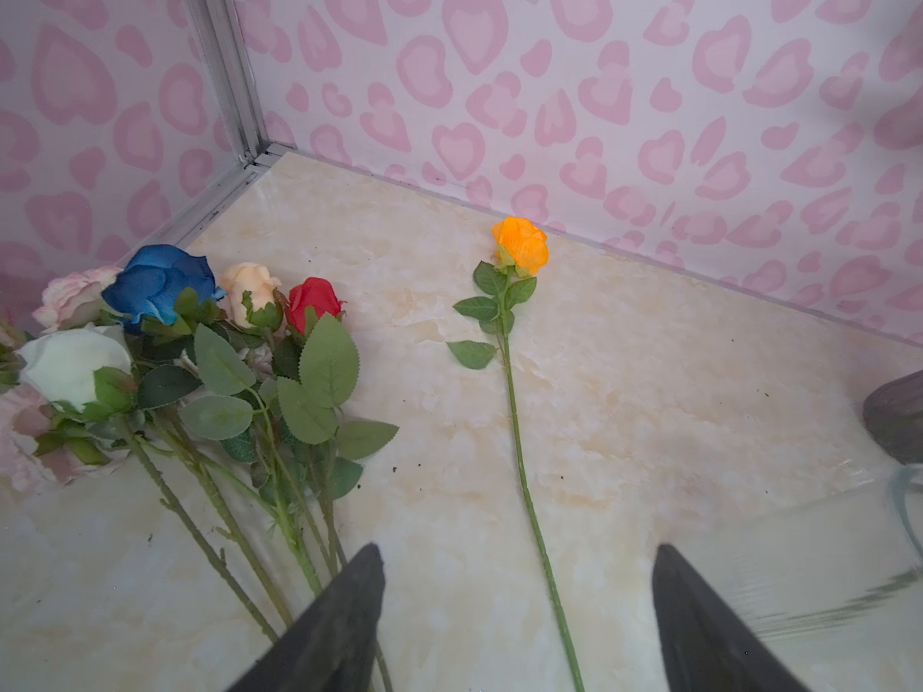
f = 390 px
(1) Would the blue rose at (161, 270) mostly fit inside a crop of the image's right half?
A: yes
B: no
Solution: B
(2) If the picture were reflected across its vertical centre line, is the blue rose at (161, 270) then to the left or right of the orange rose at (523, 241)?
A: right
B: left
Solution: A
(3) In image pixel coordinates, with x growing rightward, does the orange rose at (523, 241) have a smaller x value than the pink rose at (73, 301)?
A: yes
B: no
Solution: B
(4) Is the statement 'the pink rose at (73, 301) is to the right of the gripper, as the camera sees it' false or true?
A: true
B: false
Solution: B
